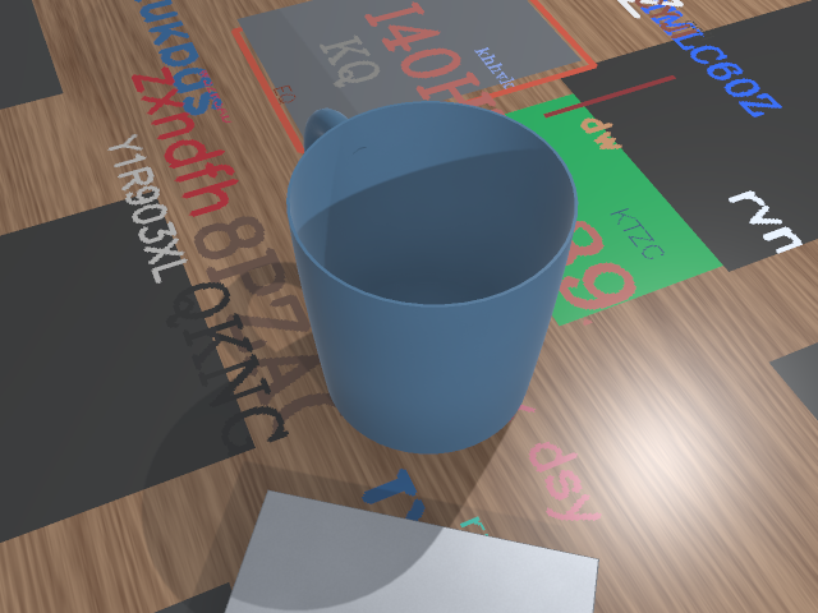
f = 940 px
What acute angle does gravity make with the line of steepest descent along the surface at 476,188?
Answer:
Approximately 3°.
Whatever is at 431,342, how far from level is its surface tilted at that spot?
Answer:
Approximately 88°.
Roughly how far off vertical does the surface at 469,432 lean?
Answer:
Approximately 5°.
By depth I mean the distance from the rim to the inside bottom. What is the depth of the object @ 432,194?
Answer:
Approximately 86 millimeters.
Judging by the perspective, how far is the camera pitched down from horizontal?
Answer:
Approximately 51°.
